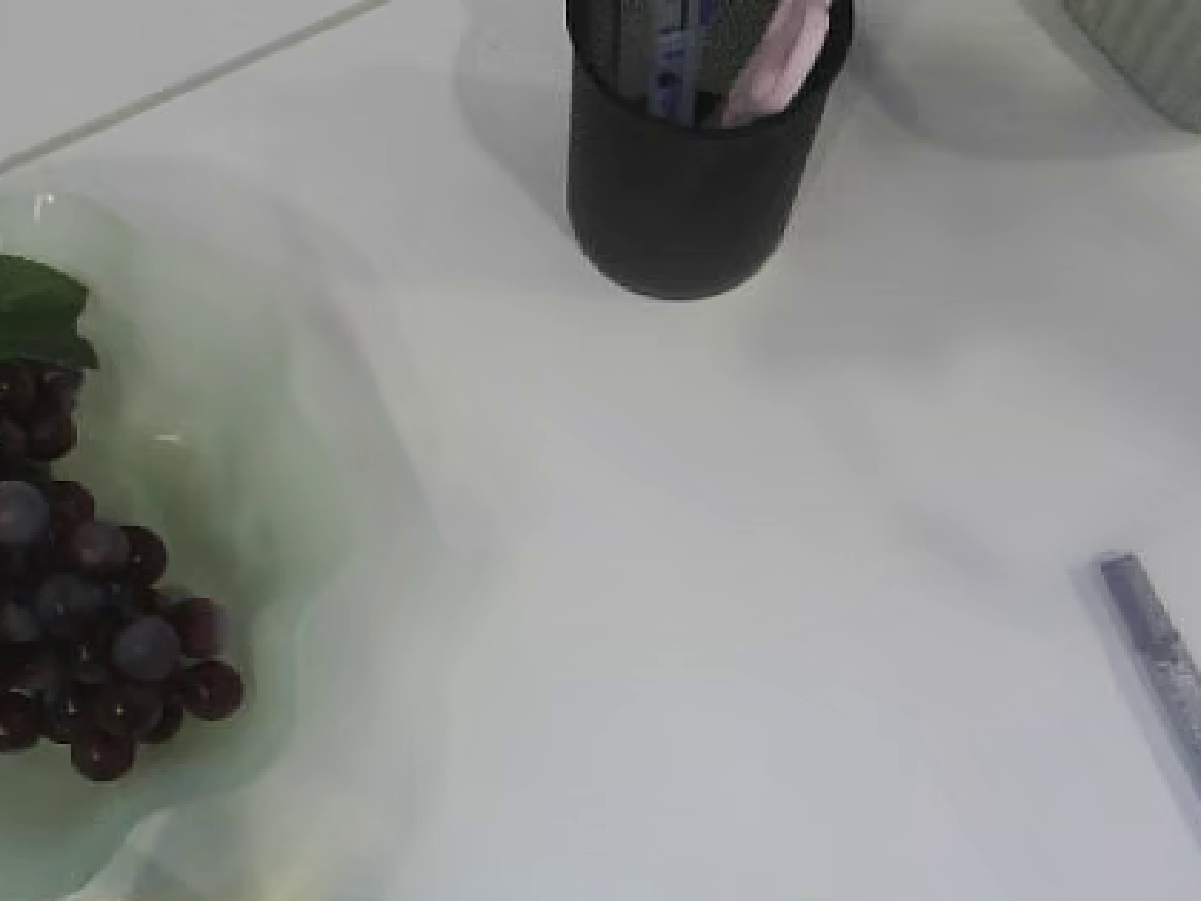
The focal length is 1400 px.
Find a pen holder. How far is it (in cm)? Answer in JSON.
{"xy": [681, 207], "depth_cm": 44.2}
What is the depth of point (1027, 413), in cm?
49.2
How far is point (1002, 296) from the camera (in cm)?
50.2
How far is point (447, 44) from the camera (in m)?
0.52
